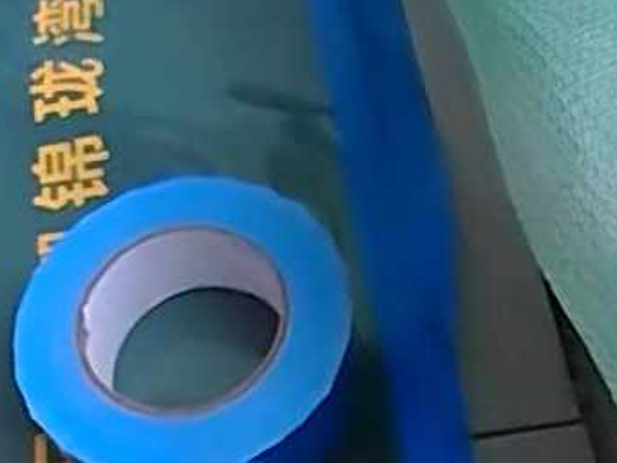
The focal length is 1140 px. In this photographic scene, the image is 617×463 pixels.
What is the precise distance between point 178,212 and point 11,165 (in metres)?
0.118

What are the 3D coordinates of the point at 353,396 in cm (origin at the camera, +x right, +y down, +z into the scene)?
(1.8, 6.6, 45.3)

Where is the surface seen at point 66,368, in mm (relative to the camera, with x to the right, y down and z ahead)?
(-90, 51, 427)

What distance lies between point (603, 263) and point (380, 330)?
22.0 centimetres

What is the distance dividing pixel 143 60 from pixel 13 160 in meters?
0.081

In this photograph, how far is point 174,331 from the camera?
486mm

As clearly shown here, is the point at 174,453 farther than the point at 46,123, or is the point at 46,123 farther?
the point at 46,123

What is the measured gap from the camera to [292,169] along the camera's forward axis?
0.529 m

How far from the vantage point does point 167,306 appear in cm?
48.5

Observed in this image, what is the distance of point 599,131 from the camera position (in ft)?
0.830

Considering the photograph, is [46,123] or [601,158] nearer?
[601,158]

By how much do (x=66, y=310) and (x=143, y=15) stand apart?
7.72 inches

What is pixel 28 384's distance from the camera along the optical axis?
16.66 inches

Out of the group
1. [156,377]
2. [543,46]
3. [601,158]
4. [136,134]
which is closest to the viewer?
[601,158]

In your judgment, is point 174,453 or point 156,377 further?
point 156,377

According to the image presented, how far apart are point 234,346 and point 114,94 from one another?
14.3 cm

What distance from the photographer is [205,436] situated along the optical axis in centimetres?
40.7

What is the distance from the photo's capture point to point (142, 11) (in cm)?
57.8

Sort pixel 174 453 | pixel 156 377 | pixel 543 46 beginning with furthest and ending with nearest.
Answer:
pixel 156 377
pixel 174 453
pixel 543 46

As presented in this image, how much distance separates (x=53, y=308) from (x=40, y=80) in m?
0.151

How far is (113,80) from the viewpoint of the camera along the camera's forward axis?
55.4 cm

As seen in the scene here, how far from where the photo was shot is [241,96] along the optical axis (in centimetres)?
54.0

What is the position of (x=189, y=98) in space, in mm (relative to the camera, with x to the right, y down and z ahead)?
(-57, -64, 547)
